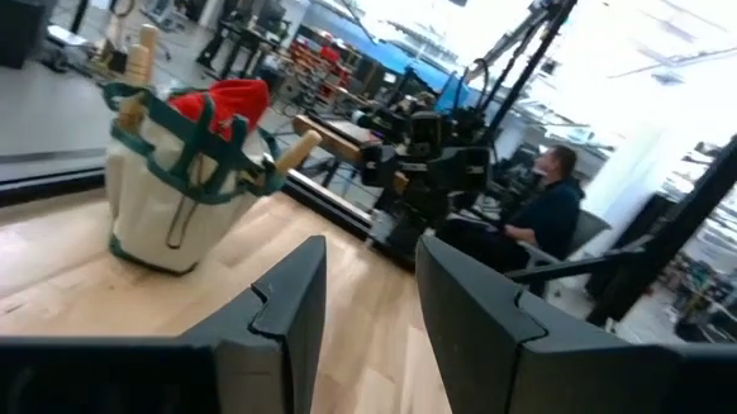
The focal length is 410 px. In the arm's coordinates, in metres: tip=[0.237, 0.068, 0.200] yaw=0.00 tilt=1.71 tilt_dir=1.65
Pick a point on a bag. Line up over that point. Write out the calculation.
Bag: at (189, 177)
Going straight down, the gripper lands: below the image
Gap right in the image ≈ -0.113 m
Gap up in the image ≈ 0.247 m
Image right, in the arm's axes = (cos(yaw), sin(yaw)) = (cos(0.00), sin(0.00)) = (1.000, 0.000)
Image up, in the arm's axes = (-sin(yaw), cos(yaw)) = (0.000, 1.000)
Move = gap right * image right + gap up * image up = -0.113 * (1.000, 0.000) + 0.247 * (0.000, 1.000) = (-0.113, 0.247) m
New position = tip + move = (0.237, 0.068) + (-0.113, 0.247) = (0.124, 0.315) m
Length of the move = sqrt((-0.113)^2 + 0.247^2) = 0.272 m
Lined up to begin with (within 0.02 m)? 0.272 >= 0.02, so no
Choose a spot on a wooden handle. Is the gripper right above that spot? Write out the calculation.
Wooden handle: at (302, 147)
Going straight down, the gripper lands: below the image
Gap right in the image ≈ -0.041 m
Gap up in the image ≈ 0.316 m
Image right, in the arm's axes = (cos(yaw), sin(yaw)) = (cos(0.00), sin(0.00)) = (1.000, 0.000)
Image up, in the arm's axes = (-sin(yaw), cos(yaw)) = (0.000, 1.000)
Move = gap right * image right + gap up * image up = -0.041 * (1.000, 0.000) + 0.316 * (0.000, 1.000) = (-0.041, 0.316) m
New position = tip + move = (0.237, 0.068) + (-0.041, 0.316) = (0.196, 0.384) m
Length of the move = sqrt((-0.041)^2 + 0.316^2) = 0.319 m
Lined up (within 0.02 m)? 0.319 >= 0.02, so no
